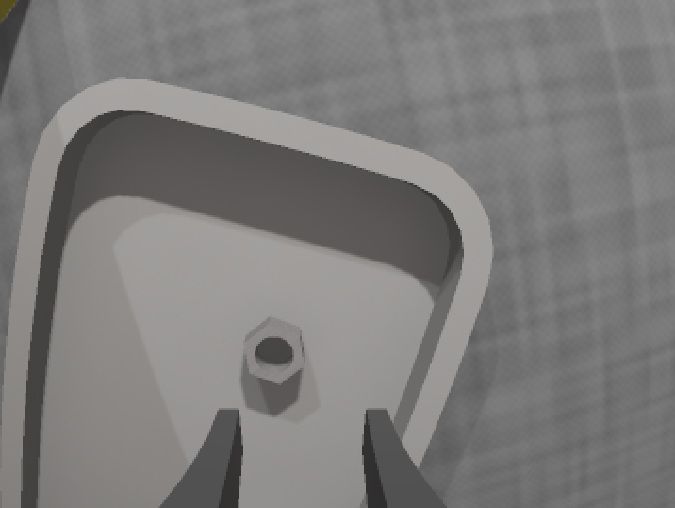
Camera frame vertical offset sign from the gripper axis for the spot at (642, 199): Up
left-right and up-down from the tool axis to the tray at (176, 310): Left 0.03 metres; up 0.00 metres
the tray along-axis distance ahead of gripper: 0.04 metres
the spot at (642, 199) lateral side relative to the gripper: Right
